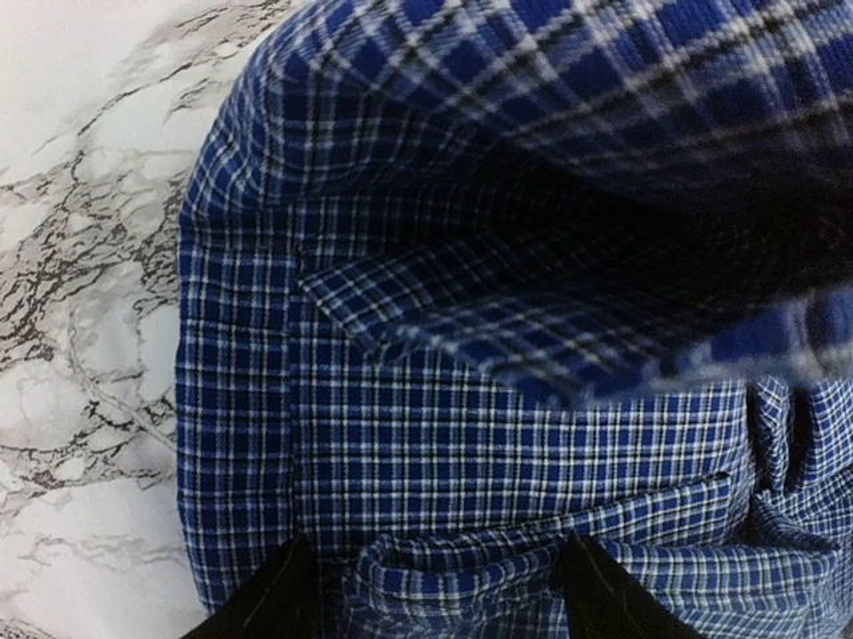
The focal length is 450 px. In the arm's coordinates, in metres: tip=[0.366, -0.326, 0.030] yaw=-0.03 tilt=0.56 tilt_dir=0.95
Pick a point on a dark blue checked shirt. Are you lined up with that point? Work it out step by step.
Dark blue checked shirt: at (516, 252)
Going straight down, the gripper lands at: (439, 561)
Error right in the picture ≈ 0.016 m
Error up in the picture ≈ 0.069 m
Picture right, in the arm's axes = (cos(yaw), sin(yaw)) = (cos(-0.03), sin(-0.03)) = (1.000, -0.030)
Picture up, in the arm's axes = (-sin(yaw), cos(yaw)) = (0.030, 1.000)
Move = error right × picture right + error up × picture up = 0.016 × (1.000, -0.030) + 0.069 × (0.030, 1.000) = (0.018, 0.069) m
New position = tip + move = (0.366, -0.326) + (0.018, 0.069) = (0.384, -0.257) m
Distance to move = √(0.018² + 0.069²) = 0.071 m
Lined up (within 0.02 m)? 0.071 ≥ 0.02, so no
